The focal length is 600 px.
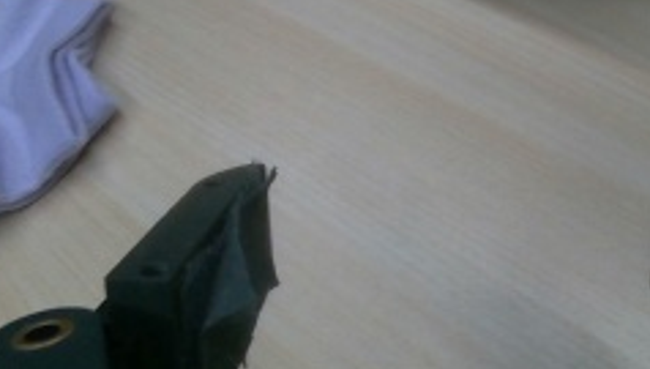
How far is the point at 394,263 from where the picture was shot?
0.154 m

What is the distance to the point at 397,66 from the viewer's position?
186mm

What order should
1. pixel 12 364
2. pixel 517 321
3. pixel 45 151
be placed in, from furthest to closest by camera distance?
1. pixel 45 151
2. pixel 517 321
3. pixel 12 364

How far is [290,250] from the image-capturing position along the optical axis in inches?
6.44

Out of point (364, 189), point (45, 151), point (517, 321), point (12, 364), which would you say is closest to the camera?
point (12, 364)

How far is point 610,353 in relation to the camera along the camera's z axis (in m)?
0.130

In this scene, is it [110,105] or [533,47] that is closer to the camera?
[533,47]

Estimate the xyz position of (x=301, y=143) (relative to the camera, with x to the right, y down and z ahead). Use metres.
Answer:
(-0.006, -0.012, 0.180)

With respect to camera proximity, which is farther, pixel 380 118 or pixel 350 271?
pixel 380 118

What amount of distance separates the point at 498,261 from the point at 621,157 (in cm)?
4.6

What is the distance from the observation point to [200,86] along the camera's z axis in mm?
201

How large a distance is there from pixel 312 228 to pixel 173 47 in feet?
0.297

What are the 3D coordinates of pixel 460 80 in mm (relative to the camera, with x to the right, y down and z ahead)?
(42, -32, 178)

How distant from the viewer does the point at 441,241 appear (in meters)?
0.154

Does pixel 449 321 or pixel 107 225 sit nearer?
pixel 449 321

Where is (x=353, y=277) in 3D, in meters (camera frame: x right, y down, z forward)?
(0.008, 0.024, 0.155)

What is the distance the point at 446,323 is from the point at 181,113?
108 millimetres

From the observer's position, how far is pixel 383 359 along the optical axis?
143mm

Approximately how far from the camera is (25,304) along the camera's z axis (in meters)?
0.175

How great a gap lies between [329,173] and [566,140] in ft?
0.223

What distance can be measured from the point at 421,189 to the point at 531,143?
1.33 inches

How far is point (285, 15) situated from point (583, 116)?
0.107 meters

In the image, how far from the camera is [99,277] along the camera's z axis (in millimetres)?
173
